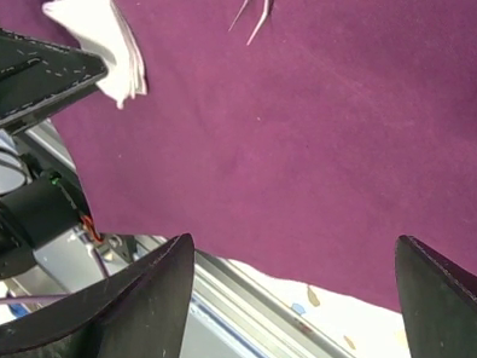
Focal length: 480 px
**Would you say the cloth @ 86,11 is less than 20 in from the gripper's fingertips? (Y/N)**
Y

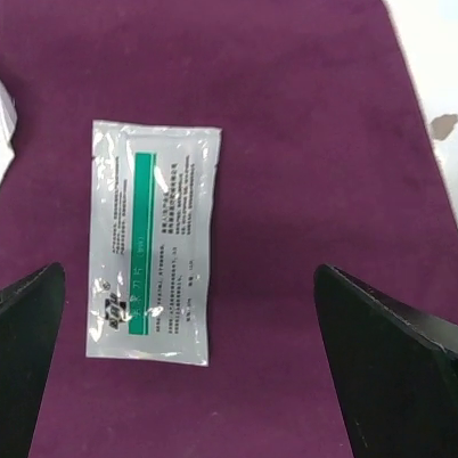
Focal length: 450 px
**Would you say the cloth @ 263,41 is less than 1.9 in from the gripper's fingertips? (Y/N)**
N

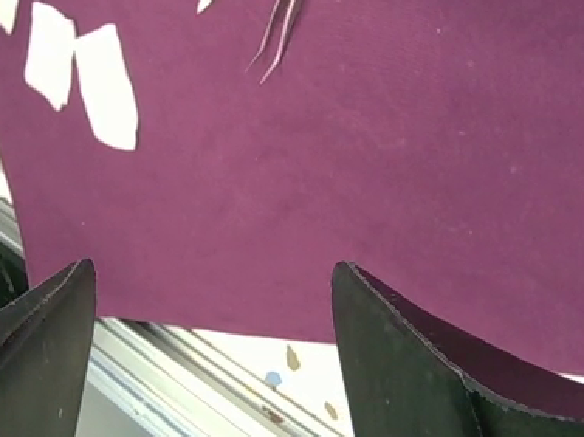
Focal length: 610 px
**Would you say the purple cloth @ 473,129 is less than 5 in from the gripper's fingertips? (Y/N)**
N

